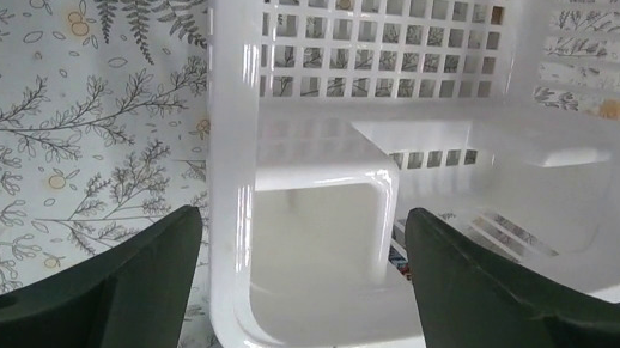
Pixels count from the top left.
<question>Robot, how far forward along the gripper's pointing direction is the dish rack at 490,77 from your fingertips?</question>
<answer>about 22.1 centimeters</answer>
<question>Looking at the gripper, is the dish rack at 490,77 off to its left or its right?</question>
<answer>right</answer>
